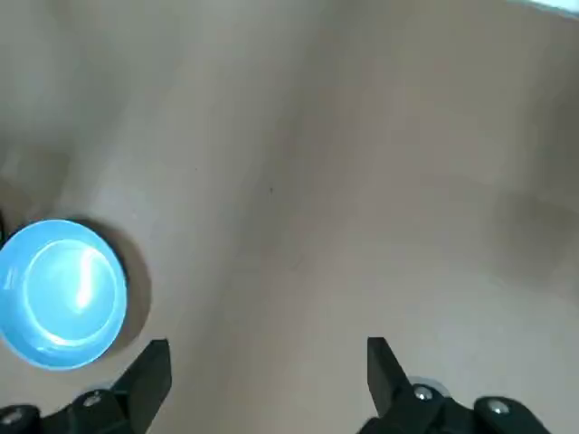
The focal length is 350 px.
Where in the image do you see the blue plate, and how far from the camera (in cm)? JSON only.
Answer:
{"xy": [60, 294], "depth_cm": 48.6}

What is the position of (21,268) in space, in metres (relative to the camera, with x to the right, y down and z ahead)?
(-0.376, 0.070, 0.485)

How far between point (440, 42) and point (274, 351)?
17.01 inches

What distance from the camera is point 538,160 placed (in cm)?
40.5

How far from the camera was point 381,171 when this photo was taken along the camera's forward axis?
0.428 meters

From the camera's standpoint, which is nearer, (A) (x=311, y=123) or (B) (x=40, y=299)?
(A) (x=311, y=123)

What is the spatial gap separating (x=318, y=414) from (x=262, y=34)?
0.490 m

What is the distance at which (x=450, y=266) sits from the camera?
420mm

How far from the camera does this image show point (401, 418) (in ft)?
0.281

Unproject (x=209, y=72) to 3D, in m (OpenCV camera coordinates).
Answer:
(-0.106, -0.190, 0.453)

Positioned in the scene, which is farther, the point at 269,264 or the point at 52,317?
the point at 52,317

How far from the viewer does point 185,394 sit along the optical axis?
466 mm

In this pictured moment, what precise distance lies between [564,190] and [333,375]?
1.156 feet

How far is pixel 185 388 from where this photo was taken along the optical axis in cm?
46.6

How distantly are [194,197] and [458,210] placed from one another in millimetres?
330

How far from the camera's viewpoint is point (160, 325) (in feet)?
1.540

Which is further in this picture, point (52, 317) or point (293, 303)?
point (52, 317)

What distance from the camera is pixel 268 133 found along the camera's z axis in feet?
1.460
